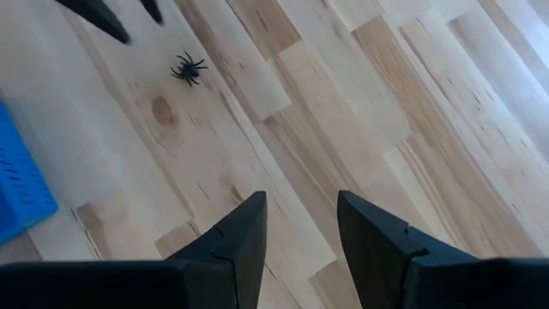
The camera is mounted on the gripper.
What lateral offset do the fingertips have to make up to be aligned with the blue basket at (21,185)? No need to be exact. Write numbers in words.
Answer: left by twenty-one centimetres
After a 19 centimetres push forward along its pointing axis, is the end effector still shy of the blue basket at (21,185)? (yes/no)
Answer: no
